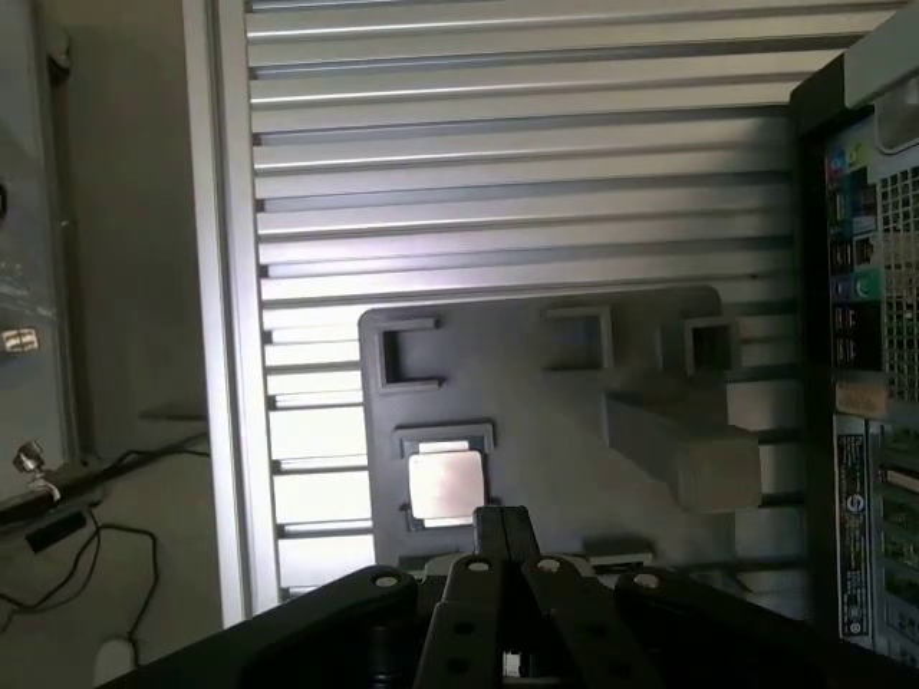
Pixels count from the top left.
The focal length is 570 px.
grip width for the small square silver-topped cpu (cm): 4.1
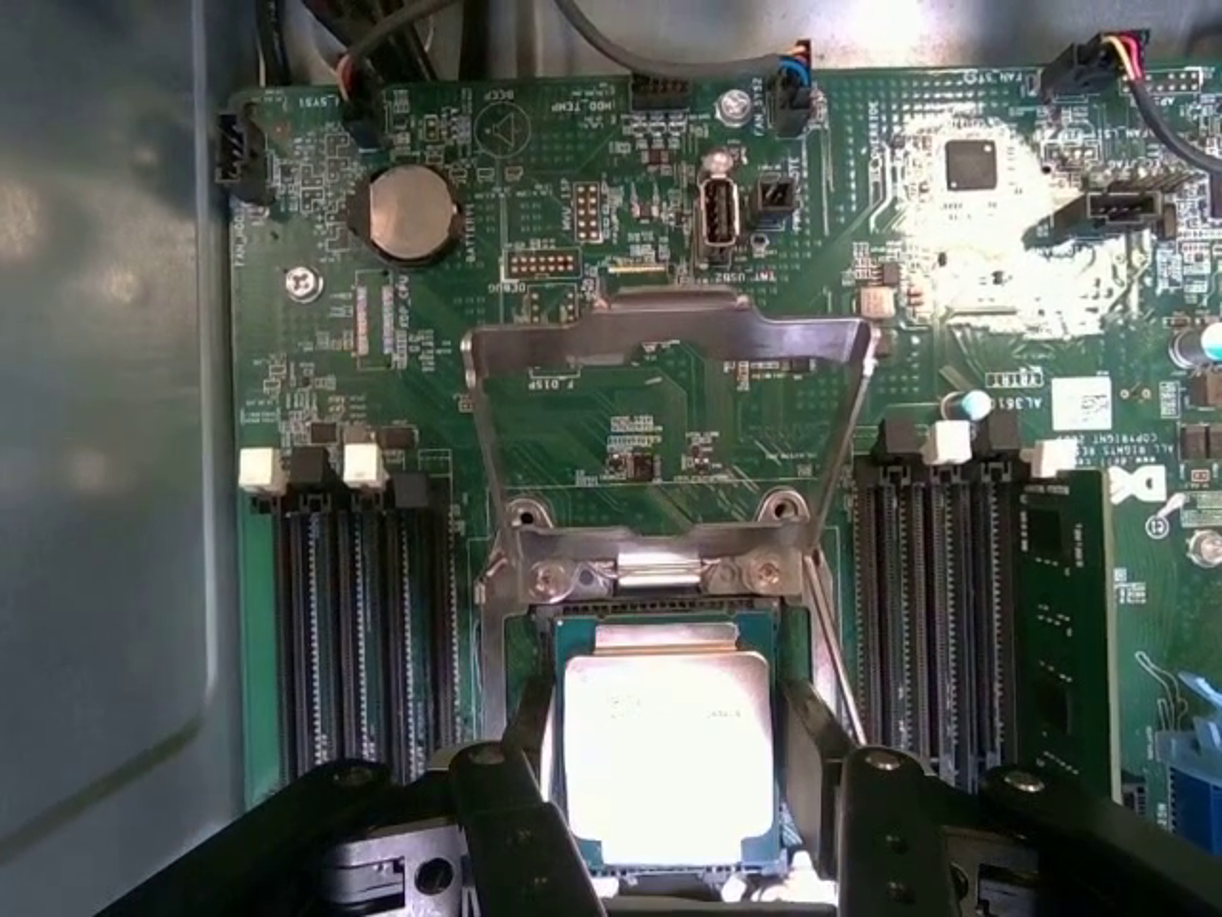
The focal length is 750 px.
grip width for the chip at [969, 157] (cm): 1.1
